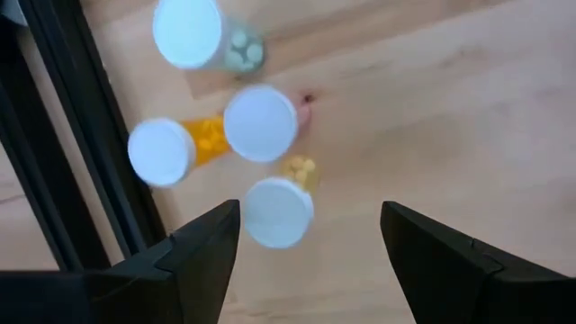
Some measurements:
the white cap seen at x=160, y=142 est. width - 2.6 centimetres
